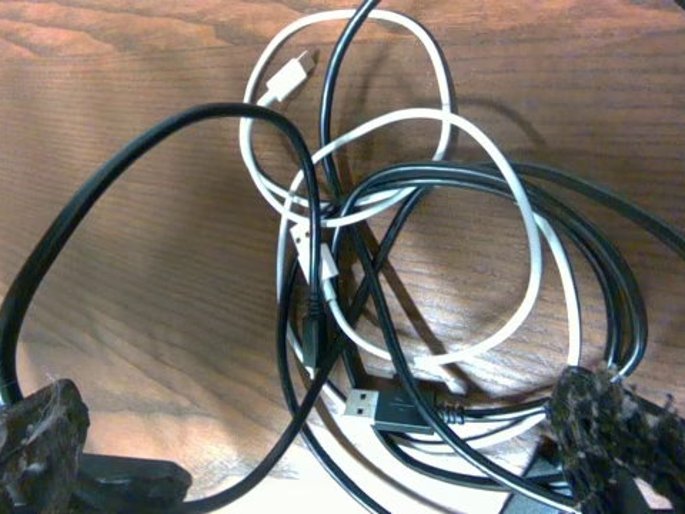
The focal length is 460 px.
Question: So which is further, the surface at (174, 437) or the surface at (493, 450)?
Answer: surface at (174, 437)

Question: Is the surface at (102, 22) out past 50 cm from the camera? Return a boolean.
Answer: false

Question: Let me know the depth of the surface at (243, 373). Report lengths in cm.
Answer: 21.3

